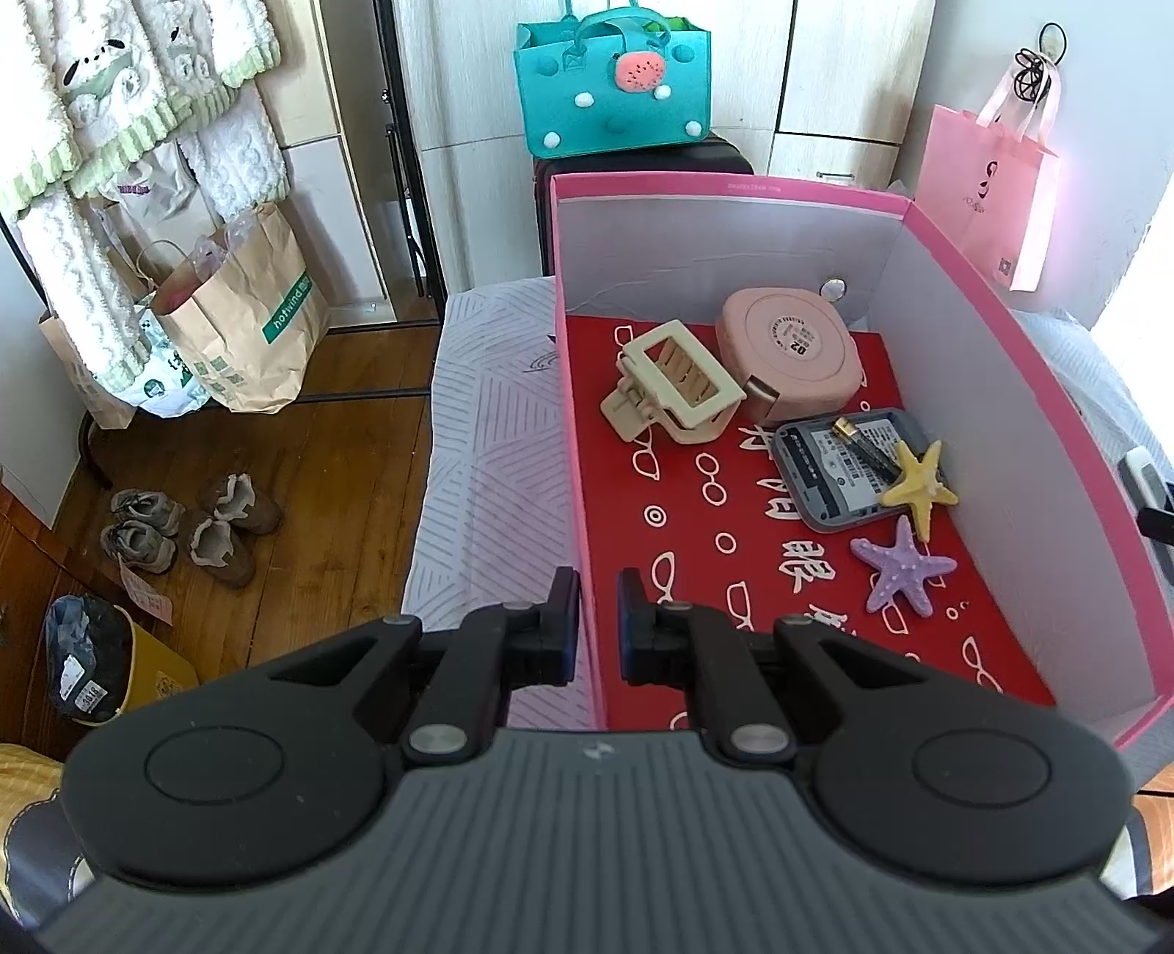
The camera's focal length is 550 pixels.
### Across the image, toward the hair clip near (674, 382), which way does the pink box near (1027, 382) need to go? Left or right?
Left

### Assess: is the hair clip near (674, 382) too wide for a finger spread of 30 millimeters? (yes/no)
Yes

